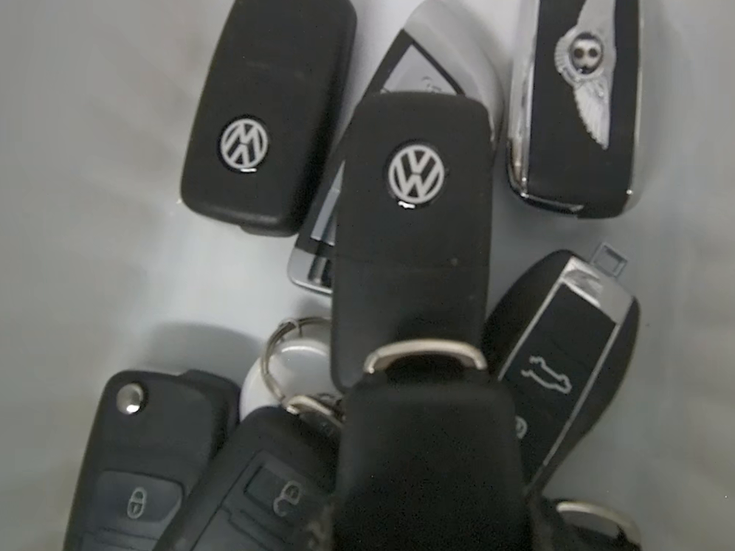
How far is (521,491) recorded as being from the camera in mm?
84

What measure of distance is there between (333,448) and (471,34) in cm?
10.0

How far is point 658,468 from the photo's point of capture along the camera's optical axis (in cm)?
11.7

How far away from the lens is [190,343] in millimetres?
142

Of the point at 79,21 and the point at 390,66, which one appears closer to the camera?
the point at 79,21

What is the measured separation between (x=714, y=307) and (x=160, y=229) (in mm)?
140

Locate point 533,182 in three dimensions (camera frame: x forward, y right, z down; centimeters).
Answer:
(11.1, 3.9, -2.1)

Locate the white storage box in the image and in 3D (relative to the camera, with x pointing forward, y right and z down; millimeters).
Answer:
(46, 18), at (96, -58, -45)

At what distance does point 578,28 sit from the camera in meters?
0.110

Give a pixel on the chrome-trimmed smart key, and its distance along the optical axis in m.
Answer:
(563, 353), 0.106 m

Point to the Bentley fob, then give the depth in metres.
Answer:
(578, 77), 0.109 metres

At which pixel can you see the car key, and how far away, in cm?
[430, 501], 8.3 cm

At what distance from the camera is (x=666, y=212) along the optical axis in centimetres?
11.8

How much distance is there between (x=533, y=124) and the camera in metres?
0.112

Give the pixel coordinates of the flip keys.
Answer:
[139, 501]

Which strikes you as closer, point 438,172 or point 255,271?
point 438,172

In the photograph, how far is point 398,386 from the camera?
0.090 meters

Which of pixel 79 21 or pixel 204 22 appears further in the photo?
pixel 204 22

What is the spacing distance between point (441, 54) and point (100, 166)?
0.082 m

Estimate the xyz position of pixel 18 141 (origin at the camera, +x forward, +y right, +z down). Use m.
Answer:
(0.096, -0.061, -0.023)

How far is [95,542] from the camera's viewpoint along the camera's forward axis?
125mm
